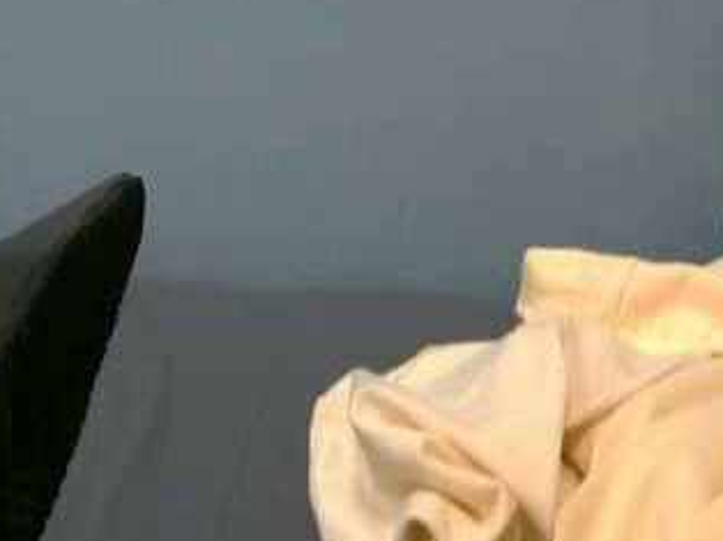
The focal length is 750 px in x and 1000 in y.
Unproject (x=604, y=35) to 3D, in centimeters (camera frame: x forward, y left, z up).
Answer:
(66.4, -22.0, 16.0)

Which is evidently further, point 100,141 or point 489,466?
point 100,141

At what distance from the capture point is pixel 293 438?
48.3 centimetres

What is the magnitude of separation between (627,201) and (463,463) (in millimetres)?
421

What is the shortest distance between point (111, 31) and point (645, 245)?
1.723 ft

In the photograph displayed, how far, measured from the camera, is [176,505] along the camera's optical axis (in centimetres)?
43.5

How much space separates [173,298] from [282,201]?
0.125m

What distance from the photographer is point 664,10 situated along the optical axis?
65.5cm

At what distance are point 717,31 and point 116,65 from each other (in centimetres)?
55.2

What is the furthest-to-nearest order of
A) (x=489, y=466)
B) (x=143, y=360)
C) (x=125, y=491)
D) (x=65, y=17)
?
1. (x=65, y=17)
2. (x=143, y=360)
3. (x=125, y=491)
4. (x=489, y=466)

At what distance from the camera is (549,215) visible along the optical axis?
0.706 metres

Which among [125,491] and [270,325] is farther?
[270,325]

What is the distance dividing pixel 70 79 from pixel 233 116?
15.6 centimetres

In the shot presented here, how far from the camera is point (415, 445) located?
35.7cm

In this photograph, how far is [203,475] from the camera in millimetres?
457

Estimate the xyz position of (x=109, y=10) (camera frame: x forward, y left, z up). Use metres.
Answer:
(0.681, 0.233, 0.180)

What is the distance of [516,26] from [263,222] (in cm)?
27.5

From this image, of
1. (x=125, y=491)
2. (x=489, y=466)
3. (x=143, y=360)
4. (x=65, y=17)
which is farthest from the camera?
(x=65, y=17)

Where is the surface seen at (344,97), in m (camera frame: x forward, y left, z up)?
(0.689, 0.016, 0.121)

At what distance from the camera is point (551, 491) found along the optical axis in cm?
32.9

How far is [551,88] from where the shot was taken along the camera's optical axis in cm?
67.7

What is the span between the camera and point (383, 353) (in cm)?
58.0
